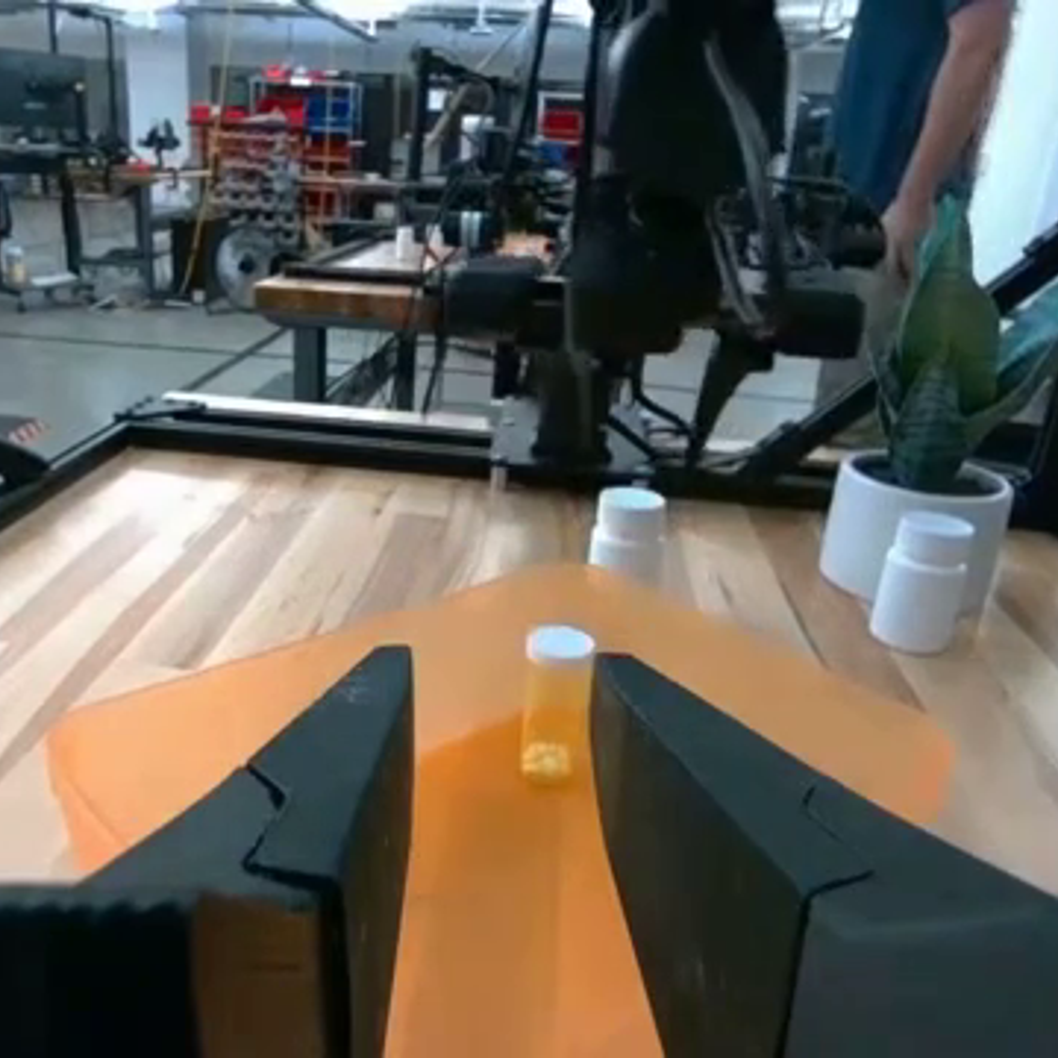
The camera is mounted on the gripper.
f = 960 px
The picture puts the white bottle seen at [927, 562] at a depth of 20in.
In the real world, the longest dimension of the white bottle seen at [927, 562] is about 3in.
